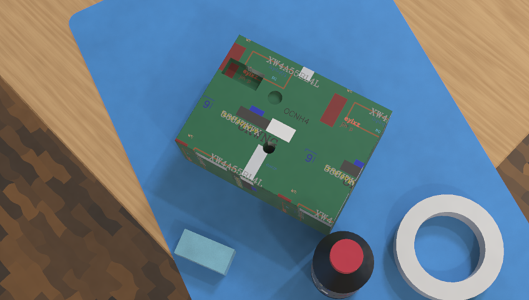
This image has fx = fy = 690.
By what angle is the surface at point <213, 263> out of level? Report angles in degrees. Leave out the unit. 0
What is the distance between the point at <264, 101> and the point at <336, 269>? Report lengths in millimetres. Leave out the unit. 206
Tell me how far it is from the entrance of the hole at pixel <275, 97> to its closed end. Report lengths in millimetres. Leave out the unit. 5
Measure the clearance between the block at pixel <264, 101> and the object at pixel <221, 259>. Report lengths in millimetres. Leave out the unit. 65
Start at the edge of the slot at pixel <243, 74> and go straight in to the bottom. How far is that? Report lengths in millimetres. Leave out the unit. 13
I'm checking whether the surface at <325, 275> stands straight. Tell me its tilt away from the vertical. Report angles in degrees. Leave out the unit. 30
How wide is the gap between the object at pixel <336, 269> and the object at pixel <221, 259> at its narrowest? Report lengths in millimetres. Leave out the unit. 85
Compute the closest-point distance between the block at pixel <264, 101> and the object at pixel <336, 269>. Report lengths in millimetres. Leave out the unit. 11
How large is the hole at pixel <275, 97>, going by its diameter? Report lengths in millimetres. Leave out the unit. 16
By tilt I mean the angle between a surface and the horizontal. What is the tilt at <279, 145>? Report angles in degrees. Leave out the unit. 0
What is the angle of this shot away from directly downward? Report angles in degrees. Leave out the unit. 16
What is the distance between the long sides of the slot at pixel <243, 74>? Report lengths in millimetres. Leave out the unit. 21
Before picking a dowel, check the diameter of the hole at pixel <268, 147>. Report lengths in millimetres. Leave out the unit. 14
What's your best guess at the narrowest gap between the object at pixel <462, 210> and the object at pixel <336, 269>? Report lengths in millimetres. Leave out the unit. 35
